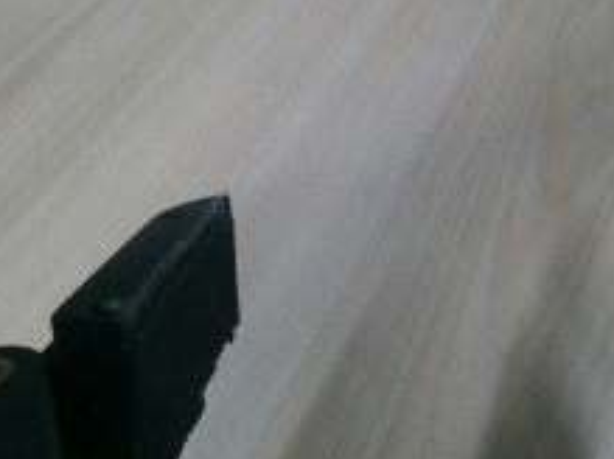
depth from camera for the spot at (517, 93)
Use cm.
About 16.4 cm.
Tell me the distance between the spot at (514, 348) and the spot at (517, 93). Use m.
About 0.075 m.
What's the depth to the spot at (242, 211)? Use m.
About 0.156 m.
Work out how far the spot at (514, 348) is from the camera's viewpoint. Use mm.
About 129 mm.
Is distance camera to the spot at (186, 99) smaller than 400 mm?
Yep.
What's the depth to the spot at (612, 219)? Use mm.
About 141 mm.
